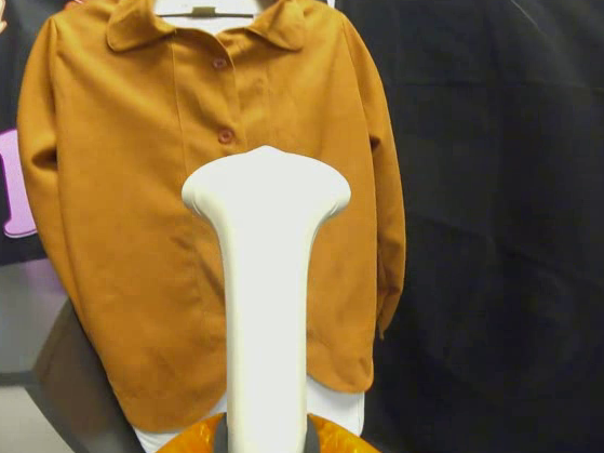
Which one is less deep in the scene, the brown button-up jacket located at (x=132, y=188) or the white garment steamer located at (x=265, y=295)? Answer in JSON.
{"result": "white garment steamer"}
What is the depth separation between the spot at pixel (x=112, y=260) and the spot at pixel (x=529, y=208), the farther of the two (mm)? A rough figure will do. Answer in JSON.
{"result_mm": 285}
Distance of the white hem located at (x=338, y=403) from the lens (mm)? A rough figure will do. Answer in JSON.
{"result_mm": 446}
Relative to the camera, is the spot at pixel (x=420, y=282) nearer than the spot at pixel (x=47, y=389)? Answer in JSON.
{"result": false}
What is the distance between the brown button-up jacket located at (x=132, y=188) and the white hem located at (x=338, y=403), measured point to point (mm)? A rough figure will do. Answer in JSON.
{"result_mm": 422}
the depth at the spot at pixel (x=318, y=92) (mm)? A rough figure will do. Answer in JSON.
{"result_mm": 383}
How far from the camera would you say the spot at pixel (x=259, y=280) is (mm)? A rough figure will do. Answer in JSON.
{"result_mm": 125}
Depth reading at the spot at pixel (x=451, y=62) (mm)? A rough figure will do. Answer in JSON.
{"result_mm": 710}
